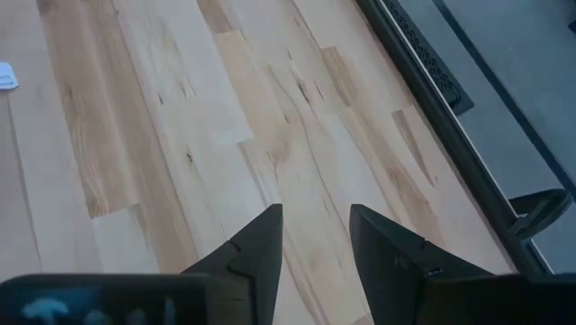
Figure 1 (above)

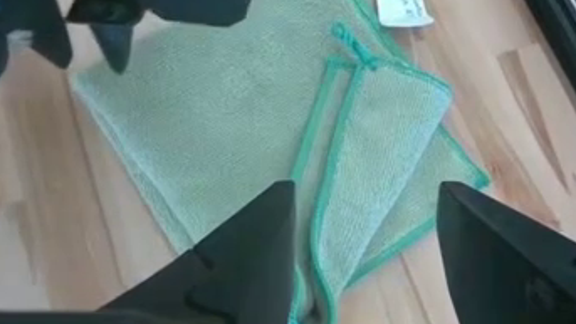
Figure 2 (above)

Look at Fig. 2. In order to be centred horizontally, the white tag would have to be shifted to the left.
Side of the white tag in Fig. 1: left.
